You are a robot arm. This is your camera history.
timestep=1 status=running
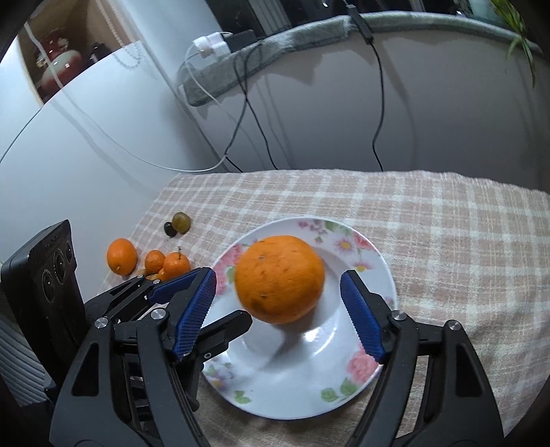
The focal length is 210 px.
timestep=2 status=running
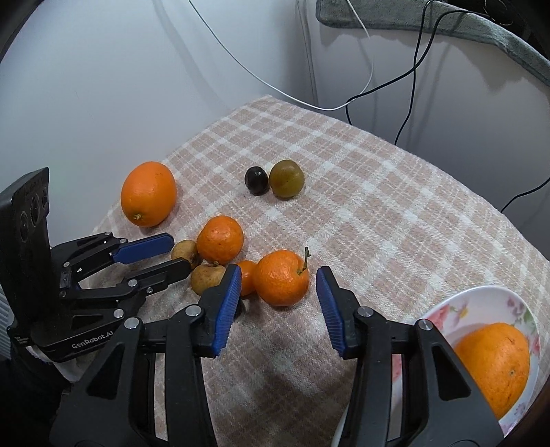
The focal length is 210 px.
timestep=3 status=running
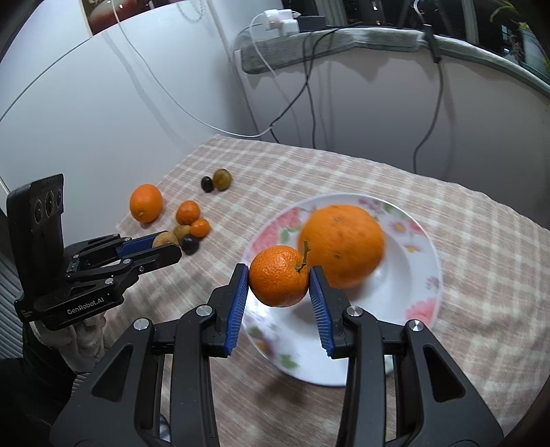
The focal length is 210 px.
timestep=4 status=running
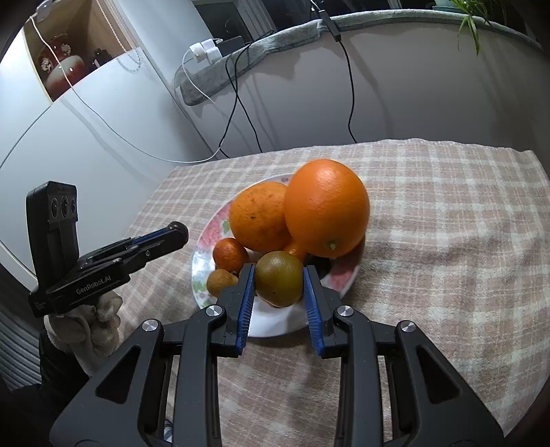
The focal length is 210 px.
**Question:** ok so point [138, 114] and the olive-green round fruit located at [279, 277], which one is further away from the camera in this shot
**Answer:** point [138, 114]

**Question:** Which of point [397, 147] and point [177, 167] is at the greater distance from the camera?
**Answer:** point [177, 167]

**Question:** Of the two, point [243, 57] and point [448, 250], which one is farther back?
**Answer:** point [243, 57]

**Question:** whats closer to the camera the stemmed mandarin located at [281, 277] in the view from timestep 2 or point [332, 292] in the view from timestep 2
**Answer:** point [332, 292] in the view from timestep 2

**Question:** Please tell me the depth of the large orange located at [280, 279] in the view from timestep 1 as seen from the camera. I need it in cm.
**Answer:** about 13.9 cm

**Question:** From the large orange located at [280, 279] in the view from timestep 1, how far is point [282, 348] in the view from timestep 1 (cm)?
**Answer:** about 7.5 cm

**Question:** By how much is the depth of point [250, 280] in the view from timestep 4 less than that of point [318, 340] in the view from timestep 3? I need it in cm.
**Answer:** 4.6 cm

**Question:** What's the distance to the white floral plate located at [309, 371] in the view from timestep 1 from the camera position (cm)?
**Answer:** about 13.3 cm

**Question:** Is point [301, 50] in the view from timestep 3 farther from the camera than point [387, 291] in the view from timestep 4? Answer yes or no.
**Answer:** yes

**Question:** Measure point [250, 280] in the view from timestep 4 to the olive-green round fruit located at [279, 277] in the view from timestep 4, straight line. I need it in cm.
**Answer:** about 2.3 cm

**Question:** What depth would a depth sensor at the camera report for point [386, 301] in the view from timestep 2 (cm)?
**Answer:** about 12.8 cm

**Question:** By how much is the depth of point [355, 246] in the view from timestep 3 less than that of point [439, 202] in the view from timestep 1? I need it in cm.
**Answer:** 3.9 cm

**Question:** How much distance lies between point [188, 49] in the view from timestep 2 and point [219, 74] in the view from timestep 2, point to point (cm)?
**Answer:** about 7.3 cm

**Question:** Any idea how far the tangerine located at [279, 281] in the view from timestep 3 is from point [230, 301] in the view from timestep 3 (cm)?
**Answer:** about 3.1 cm

